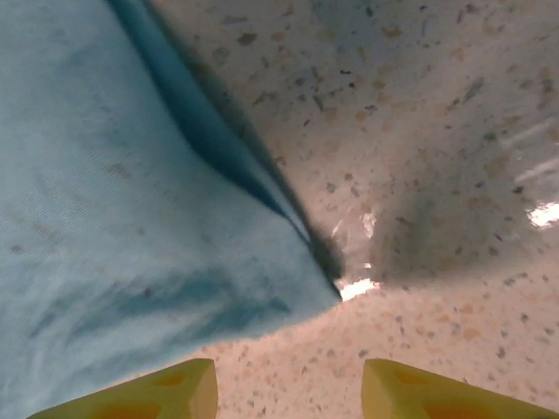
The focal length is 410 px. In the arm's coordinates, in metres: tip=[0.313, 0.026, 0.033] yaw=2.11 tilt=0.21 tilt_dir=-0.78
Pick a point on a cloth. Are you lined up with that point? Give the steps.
Cloth: pixel (110, 253)
Going straight down, the gripper lands at: (305, 309)
Error right in the image ~ -0.058 m
Error up in the image ~ 0.012 m
Image right, in the arm's axes = (cos(yaw), sin(yaw)) = (cos(2.11), sin(2.11)) = (-0.513, 0.858)
Image up, in the arm's axes = (-sin(yaw), cos(yaw)) = (-0.858, -0.513)
Move = error right * image right + error up * image up = -0.058 * (-0.513, 0.858) + 0.012 * (-0.858, -0.513) = (0.019, -0.056) m
New position = tip + move = (0.313, 0.026) + (0.019, -0.056) = (0.332, -0.030) m
Length of the move = sqrt(0.019**2 + (-0.056)**2) = 0.059 m
Lined up (within 0.02 m)? 0.059 >= 0.02, so no
